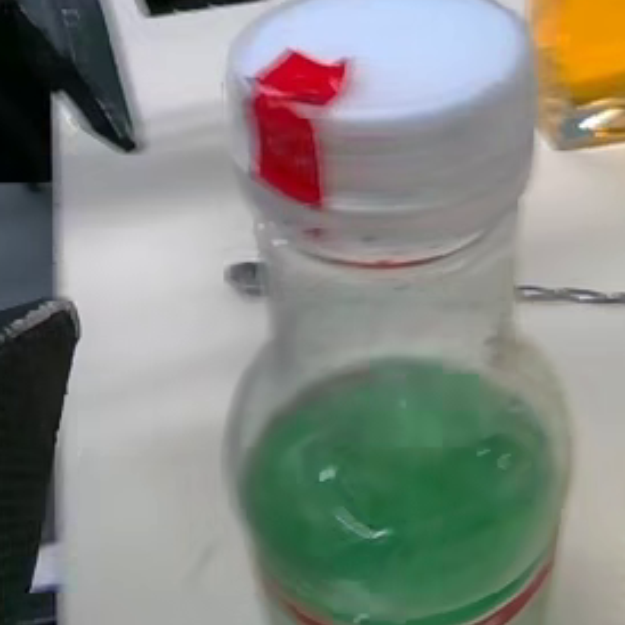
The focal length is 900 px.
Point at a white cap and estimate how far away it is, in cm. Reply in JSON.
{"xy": [425, 133], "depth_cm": 9.7}
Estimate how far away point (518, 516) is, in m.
0.144
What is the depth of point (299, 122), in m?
0.099
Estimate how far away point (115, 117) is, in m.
0.173
